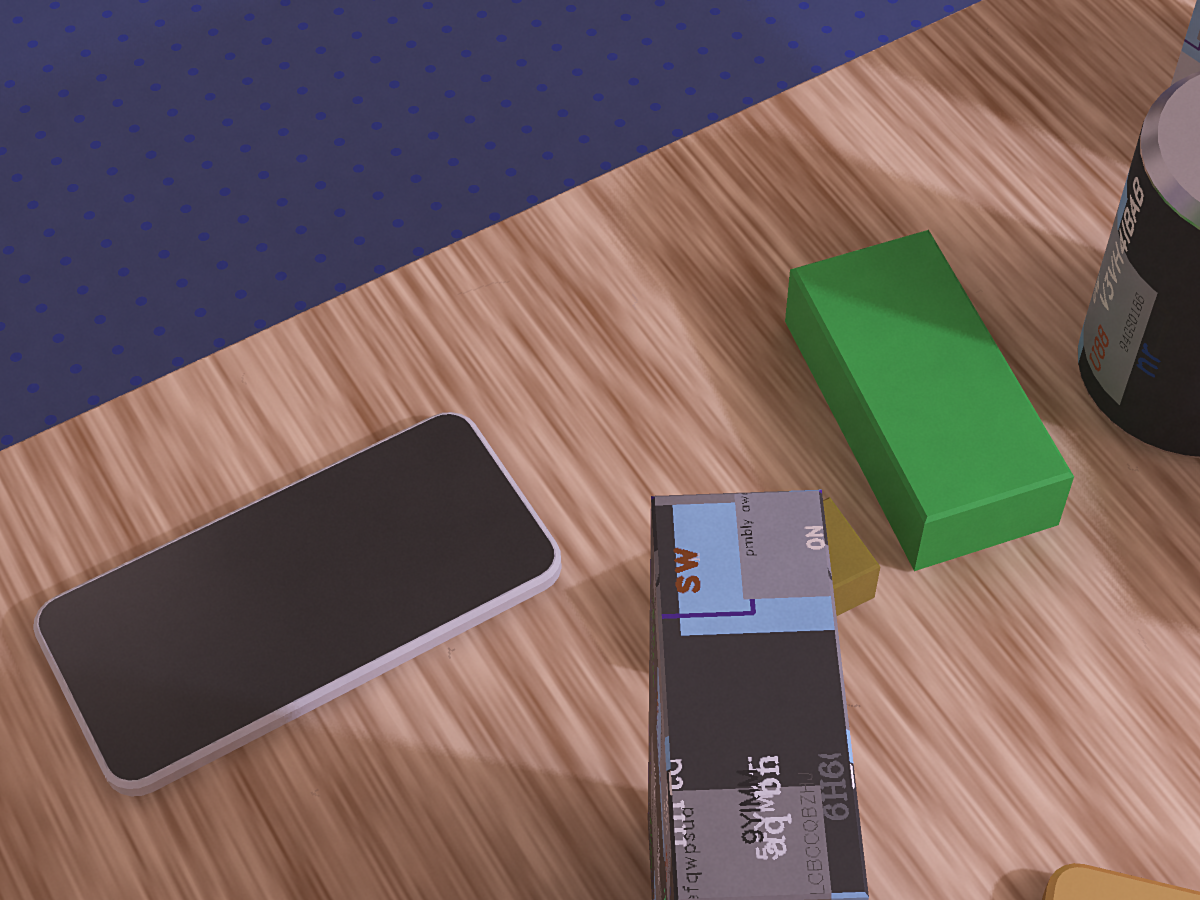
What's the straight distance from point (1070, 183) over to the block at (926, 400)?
13.8 centimetres
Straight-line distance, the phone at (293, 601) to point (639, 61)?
105.8 centimetres
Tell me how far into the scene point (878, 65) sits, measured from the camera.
75.1 centimetres
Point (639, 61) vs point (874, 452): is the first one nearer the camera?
No
